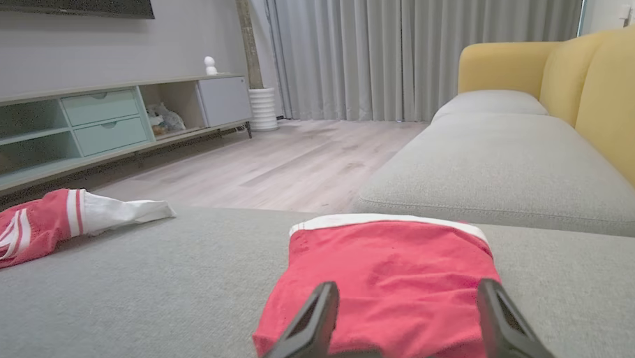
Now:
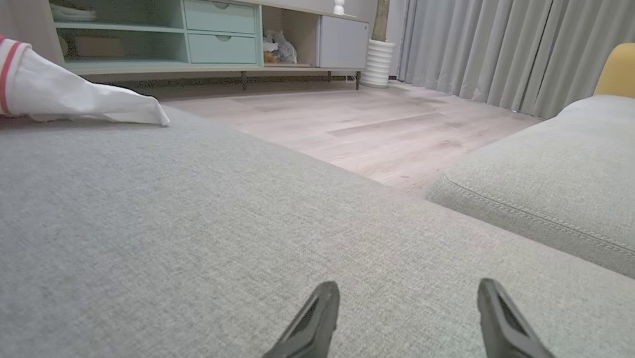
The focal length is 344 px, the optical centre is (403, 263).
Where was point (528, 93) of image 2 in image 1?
[406, 102]
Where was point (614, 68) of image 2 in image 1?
[466, 68]
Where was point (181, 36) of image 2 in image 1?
[66, 134]
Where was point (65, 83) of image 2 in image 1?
[112, 205]
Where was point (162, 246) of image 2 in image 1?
[250, 265]
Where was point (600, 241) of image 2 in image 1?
[462, 209]
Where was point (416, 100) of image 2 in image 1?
[309, 133]
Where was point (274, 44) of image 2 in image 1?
[158, 117]
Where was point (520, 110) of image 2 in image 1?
[404, 119]
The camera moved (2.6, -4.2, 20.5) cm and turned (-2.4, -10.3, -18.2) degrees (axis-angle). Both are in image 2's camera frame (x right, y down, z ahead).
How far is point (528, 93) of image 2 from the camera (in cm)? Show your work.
In image 1: (406, 102)
Lens distortion: small
Corrected for the turn = (406, 102) rotated by (2.4, 10.3, 18.2) degrees = (524, 98)
Disparity in y = 98 - 93 = 5 px, too small to triangulate
Depth by eye: about 307.6 cm
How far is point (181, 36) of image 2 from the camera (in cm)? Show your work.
In image 1: (66, 134)
Lens distortion: too large to triangulate
Depth by eye: about 164.5 cm
